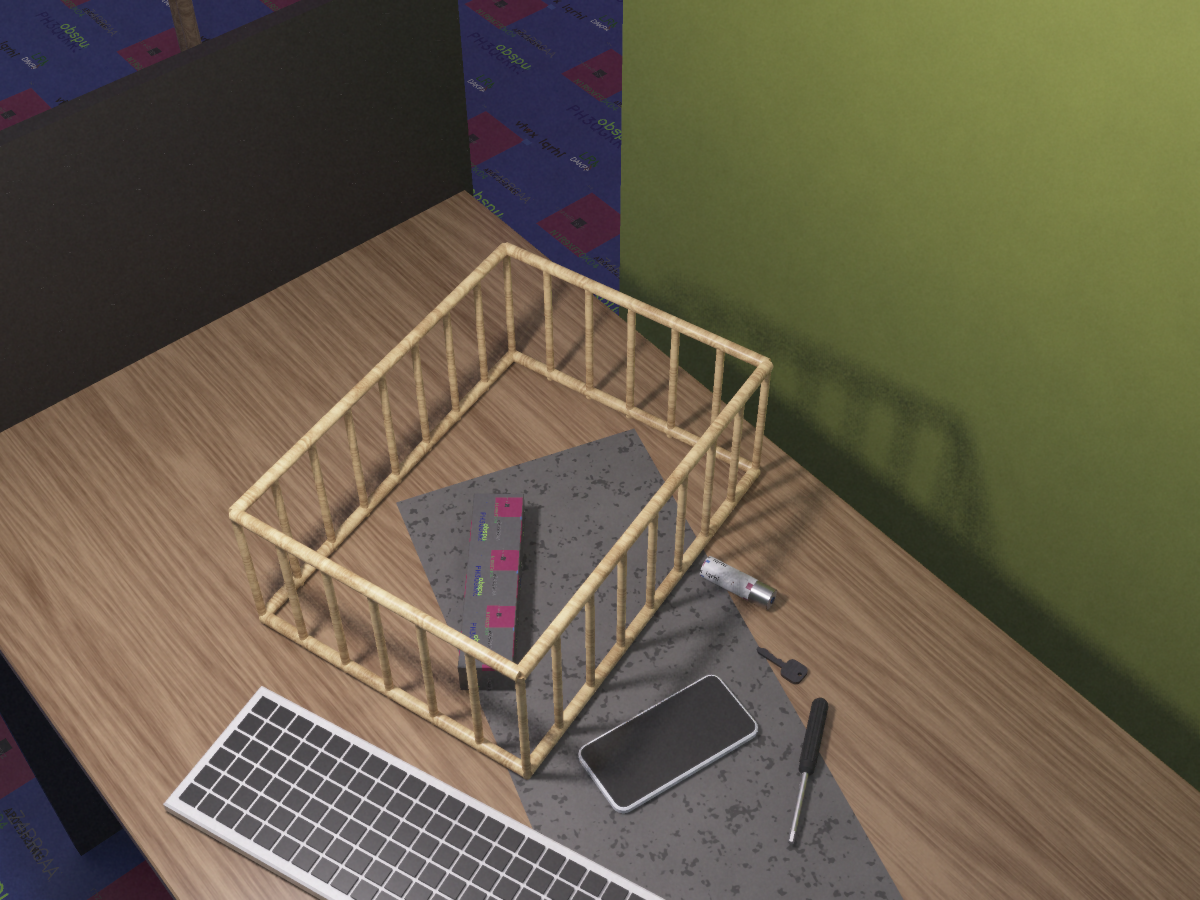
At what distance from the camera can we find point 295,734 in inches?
51.11

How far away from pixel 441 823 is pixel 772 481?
475 millimetres

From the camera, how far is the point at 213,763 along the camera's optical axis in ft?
4.19

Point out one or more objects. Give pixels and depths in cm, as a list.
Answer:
- screwdriver [809,755]: 128.7 cm
- phone [667,743]: 130.0 cm

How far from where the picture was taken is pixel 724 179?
1823 mm

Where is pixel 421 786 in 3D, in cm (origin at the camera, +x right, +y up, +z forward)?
(-14.6, -27.6, 126.4)

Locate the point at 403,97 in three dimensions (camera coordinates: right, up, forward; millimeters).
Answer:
(-208, 373, 1634)

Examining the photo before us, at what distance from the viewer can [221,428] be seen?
1544 millimetres

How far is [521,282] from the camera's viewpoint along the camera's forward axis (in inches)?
66.24

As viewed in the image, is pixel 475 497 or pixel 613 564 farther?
pixel 475 497

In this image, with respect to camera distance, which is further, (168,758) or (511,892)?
(168,758)

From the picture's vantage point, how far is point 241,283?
1.64 m

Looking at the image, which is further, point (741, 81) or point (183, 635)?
point (741, 81)

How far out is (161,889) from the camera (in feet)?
6.67

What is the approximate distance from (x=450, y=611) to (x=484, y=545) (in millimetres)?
67

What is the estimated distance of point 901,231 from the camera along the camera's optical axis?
5.318 ft

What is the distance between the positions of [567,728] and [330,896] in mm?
240

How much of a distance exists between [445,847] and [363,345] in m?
0.59
